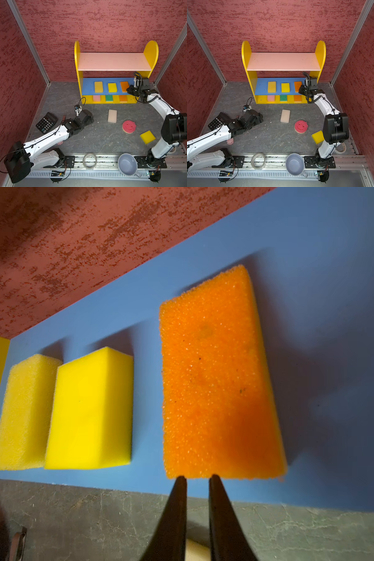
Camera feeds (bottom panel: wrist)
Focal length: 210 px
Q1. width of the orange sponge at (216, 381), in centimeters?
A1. ~6.8 cm

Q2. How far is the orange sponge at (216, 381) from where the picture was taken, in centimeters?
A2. ~12.5 cm

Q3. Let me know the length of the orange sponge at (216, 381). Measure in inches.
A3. ~4.5 in

